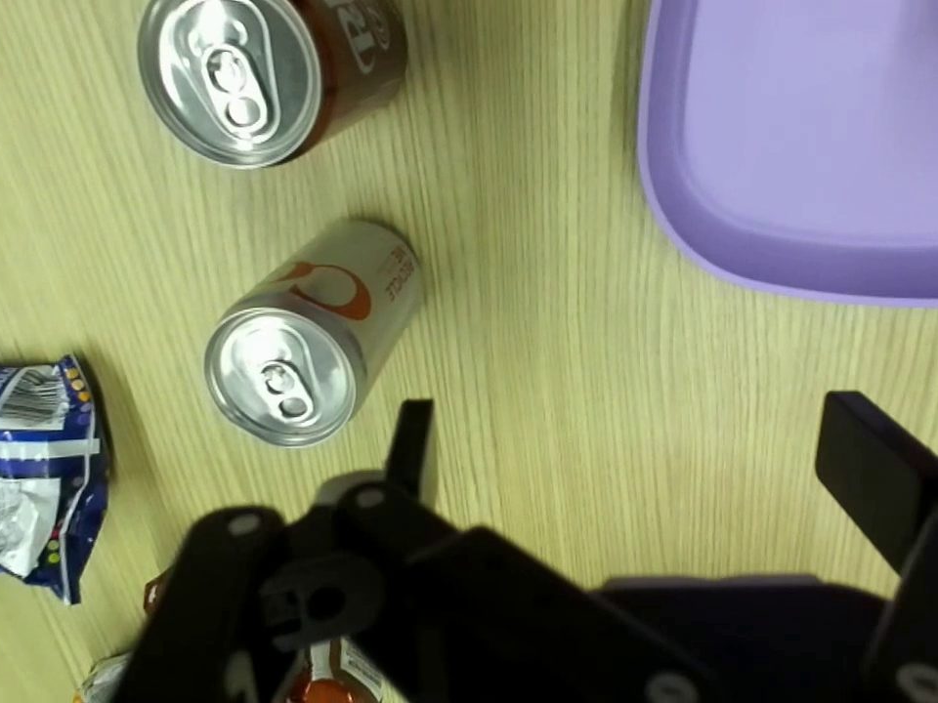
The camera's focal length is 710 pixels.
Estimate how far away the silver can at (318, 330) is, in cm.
24.3
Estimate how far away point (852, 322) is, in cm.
31.9
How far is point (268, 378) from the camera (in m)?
0.242
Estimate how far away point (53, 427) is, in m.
0.356
